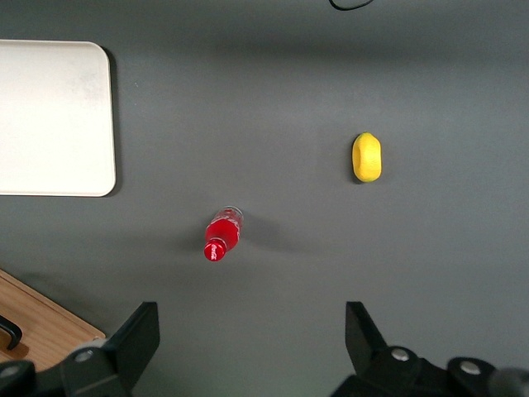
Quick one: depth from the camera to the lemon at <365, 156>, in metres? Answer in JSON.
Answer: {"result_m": 0.544}
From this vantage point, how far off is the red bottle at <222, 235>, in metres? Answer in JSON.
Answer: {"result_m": 0.454}
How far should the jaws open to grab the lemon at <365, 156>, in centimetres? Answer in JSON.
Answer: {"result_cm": 5.5}
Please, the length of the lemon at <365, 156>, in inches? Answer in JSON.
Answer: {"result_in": 3.4}
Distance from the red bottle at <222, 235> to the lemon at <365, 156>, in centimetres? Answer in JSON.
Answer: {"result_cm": 27.7}
